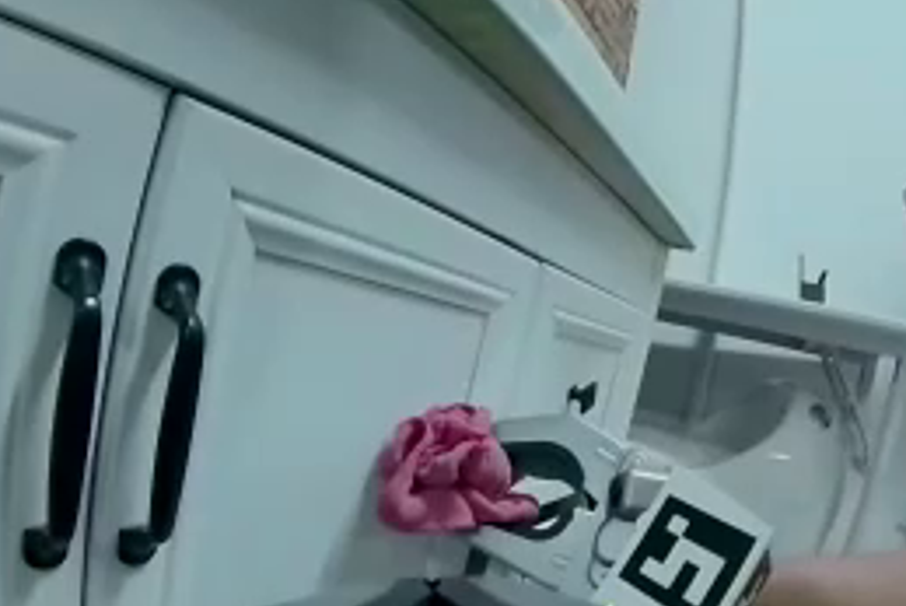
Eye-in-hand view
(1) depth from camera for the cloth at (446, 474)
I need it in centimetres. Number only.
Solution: 29.3
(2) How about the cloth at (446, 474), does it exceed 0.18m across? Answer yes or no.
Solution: No
